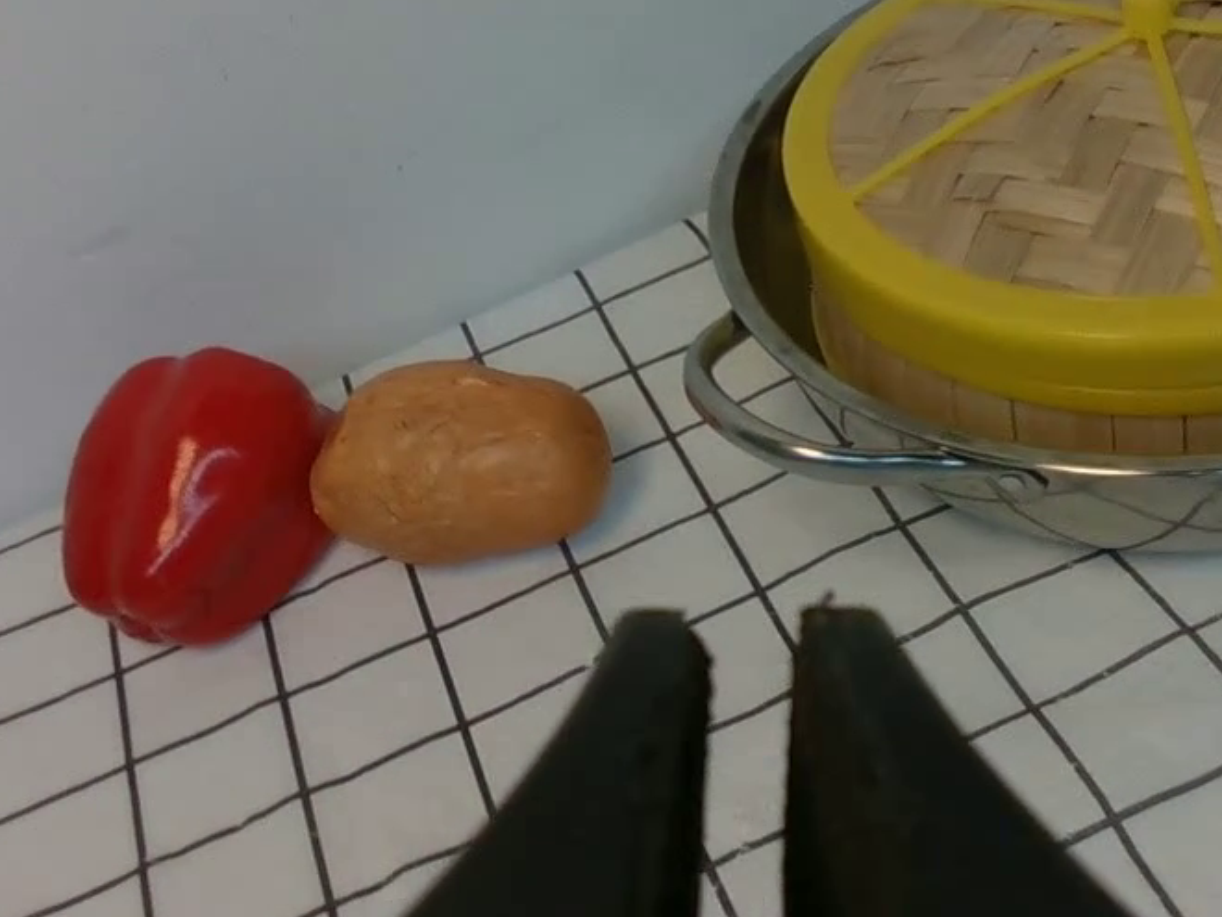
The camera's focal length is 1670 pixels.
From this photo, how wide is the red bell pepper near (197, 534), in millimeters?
Just about 73 mm.
